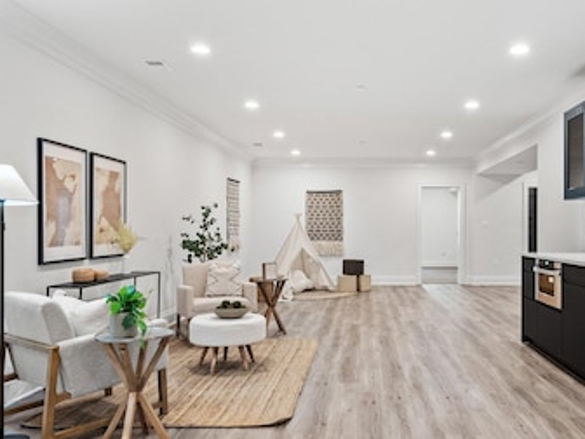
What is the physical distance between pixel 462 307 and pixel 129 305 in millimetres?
5884

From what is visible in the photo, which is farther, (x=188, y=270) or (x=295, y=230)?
(x=295, y=230)

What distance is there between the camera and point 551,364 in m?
4.25

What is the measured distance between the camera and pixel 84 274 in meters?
4.47

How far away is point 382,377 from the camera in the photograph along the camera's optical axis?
4147mm

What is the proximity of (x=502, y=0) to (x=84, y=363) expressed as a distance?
345cm

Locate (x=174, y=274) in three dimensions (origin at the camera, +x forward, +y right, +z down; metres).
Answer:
(6.90, -1.46, 0.72)

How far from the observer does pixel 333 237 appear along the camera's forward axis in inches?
429

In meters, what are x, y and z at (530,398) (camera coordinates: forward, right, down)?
(3.44, 1.71, 1.29)

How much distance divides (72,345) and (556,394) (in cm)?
323

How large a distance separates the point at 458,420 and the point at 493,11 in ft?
9.10

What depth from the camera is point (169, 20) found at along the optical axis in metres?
3.99

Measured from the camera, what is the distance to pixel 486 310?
7263 mm

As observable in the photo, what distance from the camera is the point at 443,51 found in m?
4.35

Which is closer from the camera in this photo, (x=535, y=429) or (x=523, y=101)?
(x=535, y=429)

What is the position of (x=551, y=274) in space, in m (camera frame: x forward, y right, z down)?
(4.25, 2.29, 0.48)

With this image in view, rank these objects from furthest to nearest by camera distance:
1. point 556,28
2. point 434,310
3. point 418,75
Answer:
point 434,310 → point 418,75 → point 556,28

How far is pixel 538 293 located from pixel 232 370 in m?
2.92

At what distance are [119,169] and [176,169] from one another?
1.56 meters

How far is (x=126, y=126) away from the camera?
5690 mm

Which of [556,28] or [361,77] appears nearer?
[556,28]

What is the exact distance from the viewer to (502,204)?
10.3 meters

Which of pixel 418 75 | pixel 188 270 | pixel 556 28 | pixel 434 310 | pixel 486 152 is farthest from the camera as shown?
pixel 486 152
